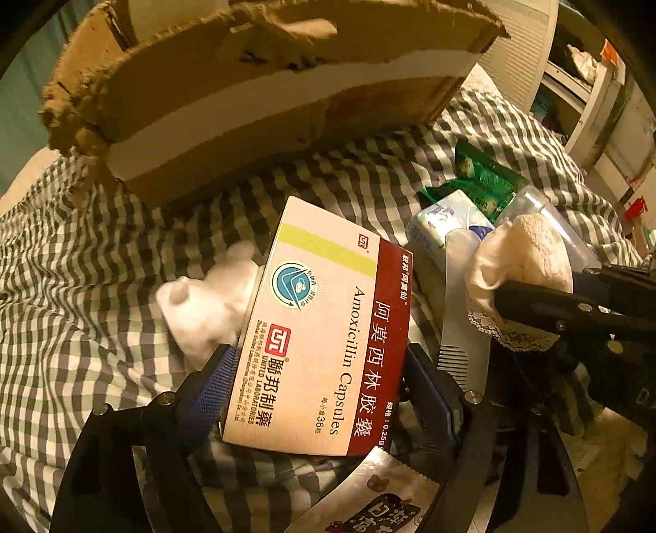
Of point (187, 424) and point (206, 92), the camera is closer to point (187, 424).
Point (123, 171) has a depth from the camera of 4 inches.
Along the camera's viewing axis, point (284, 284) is 4 inches out.
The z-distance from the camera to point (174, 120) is 4 inches.
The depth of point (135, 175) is 4 inches.
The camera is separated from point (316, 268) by 4 inches.
